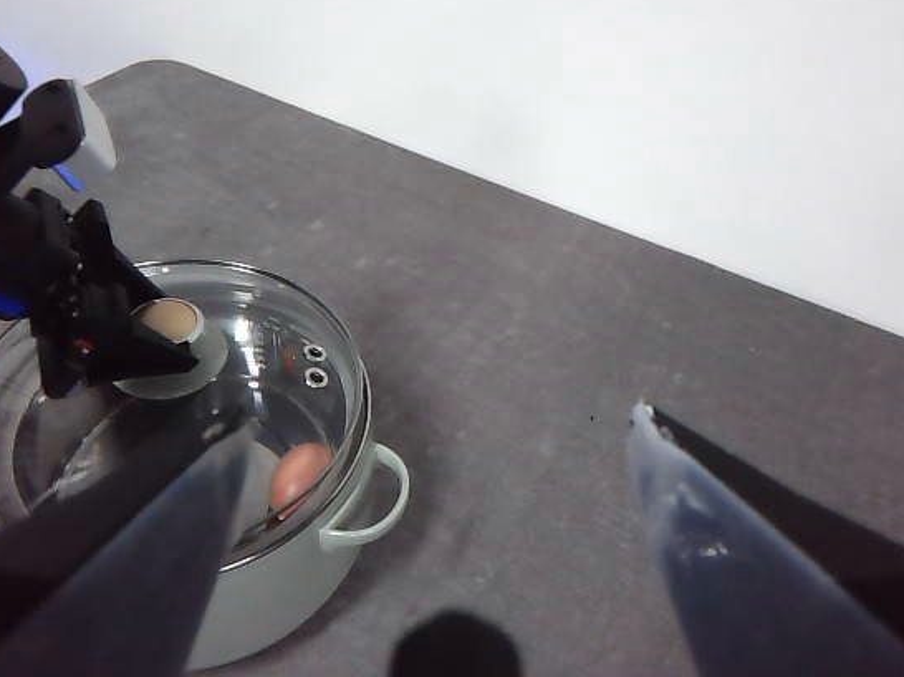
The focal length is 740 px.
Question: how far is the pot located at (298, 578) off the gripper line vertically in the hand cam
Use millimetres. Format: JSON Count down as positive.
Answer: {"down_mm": 265}

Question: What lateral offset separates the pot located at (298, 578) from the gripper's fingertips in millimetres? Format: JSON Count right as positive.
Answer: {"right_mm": -88}

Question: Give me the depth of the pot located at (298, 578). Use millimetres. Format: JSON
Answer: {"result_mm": 457}

